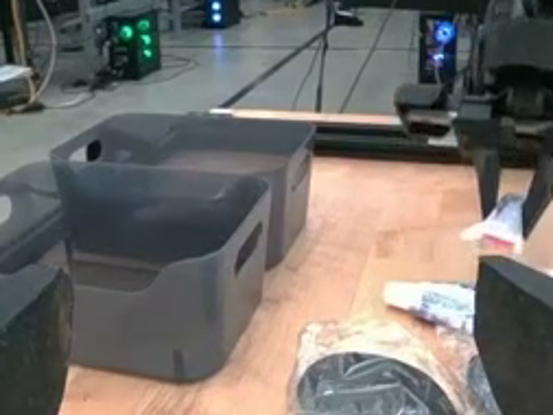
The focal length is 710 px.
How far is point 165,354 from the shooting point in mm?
403

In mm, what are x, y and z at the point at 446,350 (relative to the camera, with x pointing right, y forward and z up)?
(101, 445, -85)

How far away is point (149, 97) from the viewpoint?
3938mm

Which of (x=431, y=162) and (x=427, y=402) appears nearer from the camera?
(x=427, y=402)

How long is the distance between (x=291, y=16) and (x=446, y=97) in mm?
4974

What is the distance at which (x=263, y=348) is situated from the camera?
1.466ft

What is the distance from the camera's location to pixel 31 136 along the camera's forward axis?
3.31 metres

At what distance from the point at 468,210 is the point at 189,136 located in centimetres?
25.5

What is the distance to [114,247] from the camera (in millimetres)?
538

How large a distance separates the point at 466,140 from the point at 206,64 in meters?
4.28

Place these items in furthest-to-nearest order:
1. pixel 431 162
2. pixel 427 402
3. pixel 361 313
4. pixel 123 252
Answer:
pixel 431 162 → pixel 123 252 → pixel 361 313 → pixel 427 402

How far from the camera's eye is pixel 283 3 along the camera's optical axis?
5.35 metres

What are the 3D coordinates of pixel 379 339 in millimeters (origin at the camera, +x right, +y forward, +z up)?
(61, 446, -80)

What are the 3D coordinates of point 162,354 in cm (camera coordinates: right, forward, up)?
(-6.5, 40.3, -8.3)

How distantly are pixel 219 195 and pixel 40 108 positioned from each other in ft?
11.85

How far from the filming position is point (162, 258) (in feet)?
1.74

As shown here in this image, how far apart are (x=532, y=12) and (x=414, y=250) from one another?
197 mm

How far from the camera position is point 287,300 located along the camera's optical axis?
501mm

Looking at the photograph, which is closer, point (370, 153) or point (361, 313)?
point (361, 313)

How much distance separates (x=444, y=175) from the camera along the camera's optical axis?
2.388 ft

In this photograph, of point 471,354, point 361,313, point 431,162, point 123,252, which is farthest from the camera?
point 431,162

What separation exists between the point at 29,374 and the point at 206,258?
299 millimetres
